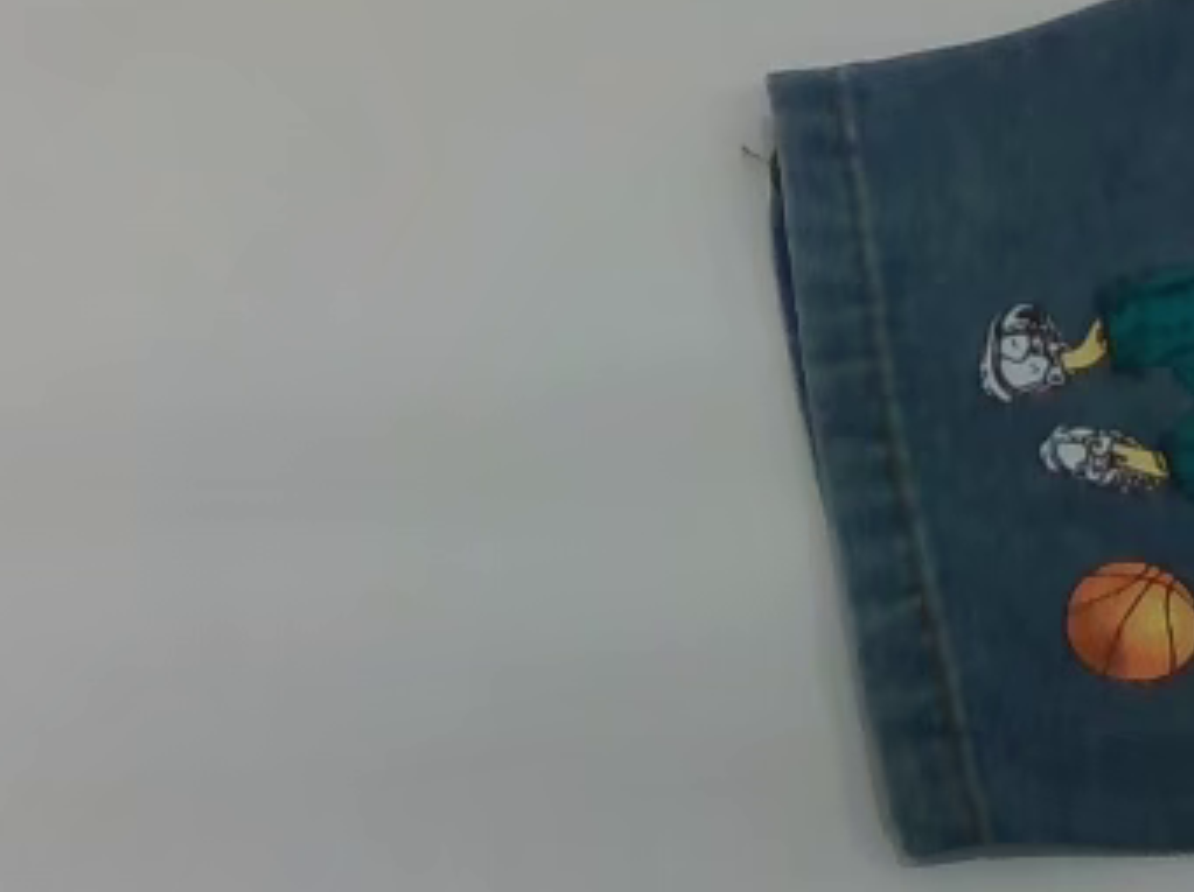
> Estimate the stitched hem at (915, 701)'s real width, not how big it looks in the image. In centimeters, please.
1.7 centimeters
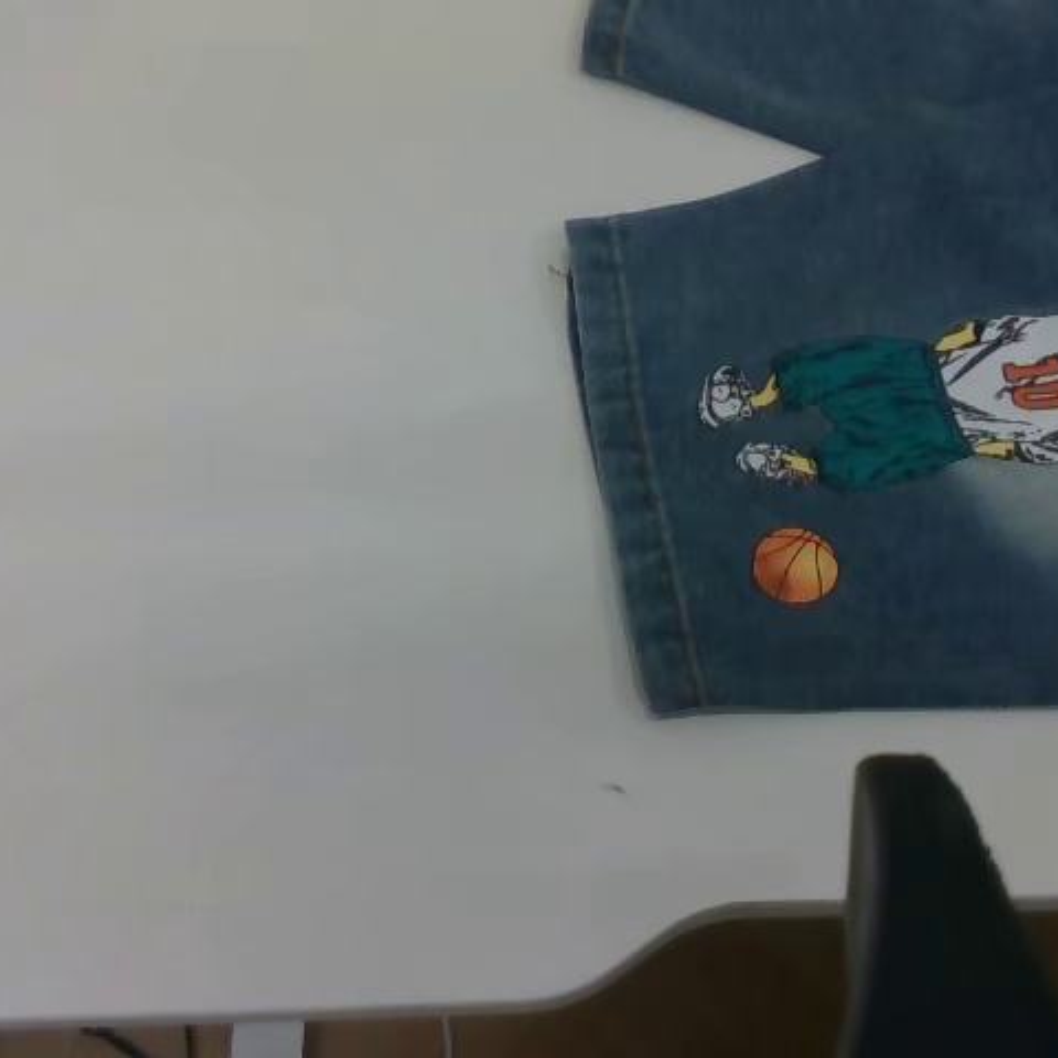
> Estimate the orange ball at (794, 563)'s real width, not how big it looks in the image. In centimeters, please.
2.5 centimeters
